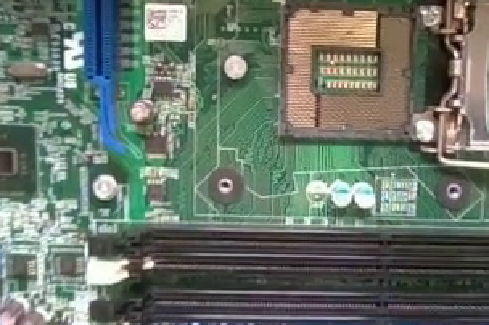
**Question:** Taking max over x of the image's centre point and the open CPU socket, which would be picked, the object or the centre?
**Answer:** the object

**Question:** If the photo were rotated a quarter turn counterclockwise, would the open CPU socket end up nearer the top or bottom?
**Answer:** top

